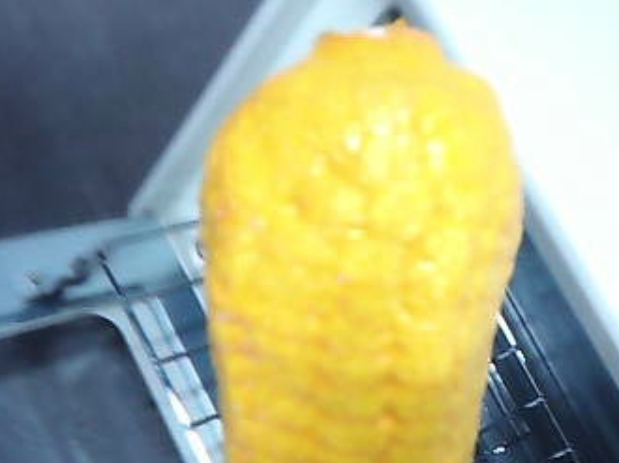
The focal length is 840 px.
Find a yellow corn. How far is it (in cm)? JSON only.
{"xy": [364, 186], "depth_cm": 8.6}
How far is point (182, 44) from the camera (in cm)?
43.7
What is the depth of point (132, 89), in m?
0.41
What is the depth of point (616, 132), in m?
0.23
